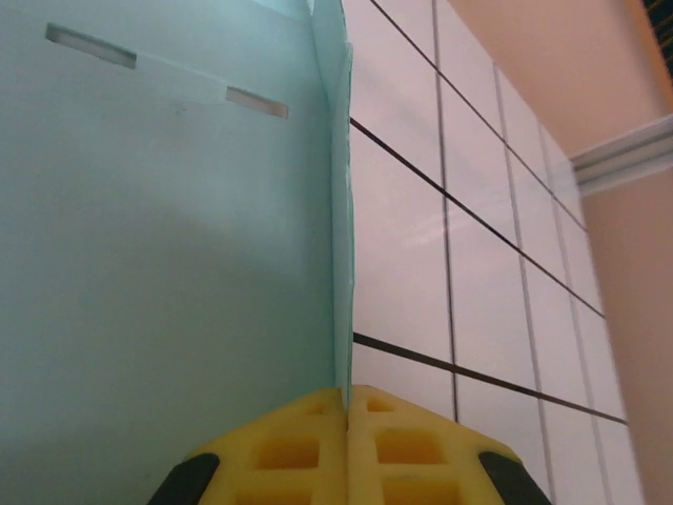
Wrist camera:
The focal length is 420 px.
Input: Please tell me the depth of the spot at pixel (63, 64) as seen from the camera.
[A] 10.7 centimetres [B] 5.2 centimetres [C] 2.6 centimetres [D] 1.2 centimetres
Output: [A] 10.7 centimetres
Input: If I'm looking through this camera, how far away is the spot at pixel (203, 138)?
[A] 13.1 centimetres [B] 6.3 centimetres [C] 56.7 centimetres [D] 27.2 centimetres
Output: [A] 13.1 centimetres
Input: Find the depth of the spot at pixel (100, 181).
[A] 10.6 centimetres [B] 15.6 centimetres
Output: [A] 10.6 centimetres
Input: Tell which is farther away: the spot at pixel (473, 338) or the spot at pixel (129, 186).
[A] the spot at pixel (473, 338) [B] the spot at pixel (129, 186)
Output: [A] the spot at pixel (473, 338)
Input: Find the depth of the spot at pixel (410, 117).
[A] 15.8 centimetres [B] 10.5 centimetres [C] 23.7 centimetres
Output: [C] 23.7 centimetres
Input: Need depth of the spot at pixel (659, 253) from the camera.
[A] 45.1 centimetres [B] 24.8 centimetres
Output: [A] 45.1 centimetres
